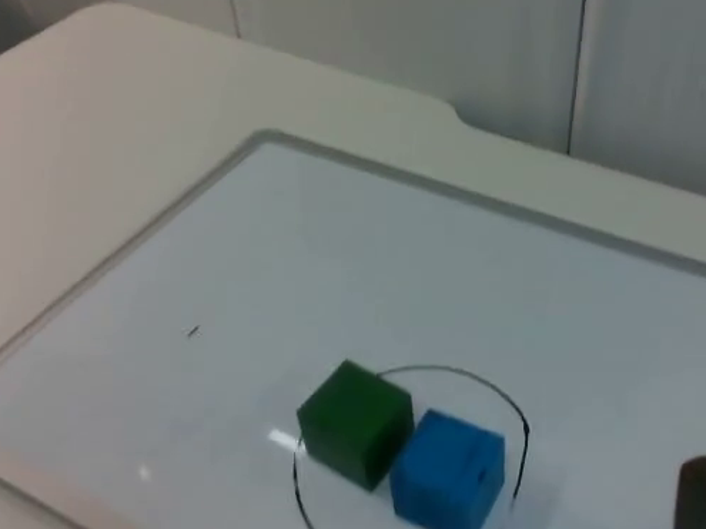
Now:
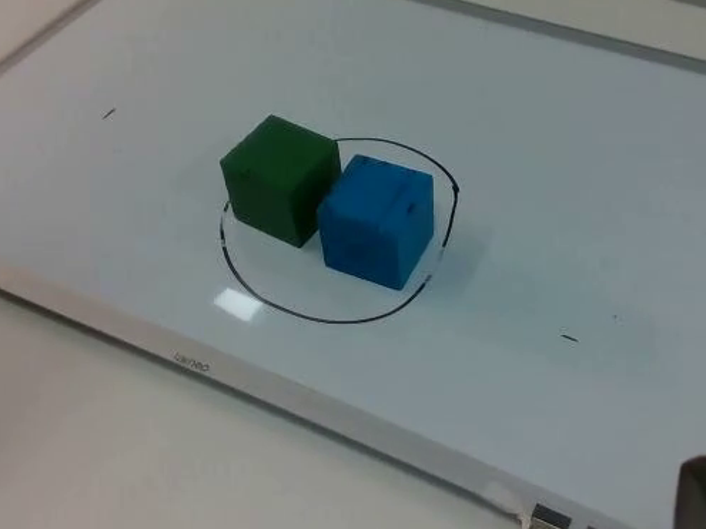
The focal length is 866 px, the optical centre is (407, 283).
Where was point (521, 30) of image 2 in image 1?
[592, 245]
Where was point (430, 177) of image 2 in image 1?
[501, 438]
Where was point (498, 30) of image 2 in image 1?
[569, 245]
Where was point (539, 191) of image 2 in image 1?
[611, 435]
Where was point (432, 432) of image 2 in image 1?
out of view
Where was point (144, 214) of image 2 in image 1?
[223, 447]
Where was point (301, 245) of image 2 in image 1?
[371, 490]
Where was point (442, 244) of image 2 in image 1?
[513, 494]
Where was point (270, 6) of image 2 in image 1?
[349, 213]
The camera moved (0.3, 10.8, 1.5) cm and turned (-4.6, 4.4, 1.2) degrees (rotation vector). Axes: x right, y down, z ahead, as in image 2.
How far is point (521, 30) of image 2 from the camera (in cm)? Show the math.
Same point in image 1: (592, 245)
Lens distortion: small
With the camera's turn undone = (592, 245) rotated by (4.6, -4.4, -1.2) degrees = (523, 173)
Parallax in y = 173 − 30 = 143 px
Pixels from centre = 173 − 283 = -110 px
Depth = (focal length × move down − pixels from centre × move ahead) / parallax = (866 × 10.8 − (-110) × 1.5) / 143 = (9352.8 − (-165)) / 143 = 9517.8 / 143 = 66.6 cm
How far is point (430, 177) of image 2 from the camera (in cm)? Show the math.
Same point in image 1: (501, 438)
Lens distortion: small
With the camera's turn undone = (501, 438) rotated by (4.6, -4.4, -1.2) degrees = (436, 365)
Parallax in y = 365 − 177 = 188 px
Pixels from centre = 365 − 283 = 82 px
Depth = (focal length × move down − pixels from centre × move ahead) / parallax = (866 × 10.8 − 82 × 1.5) / 188 = (9352.8 − 123) / 188 = 9229.8 / 188 = 49.1 cm
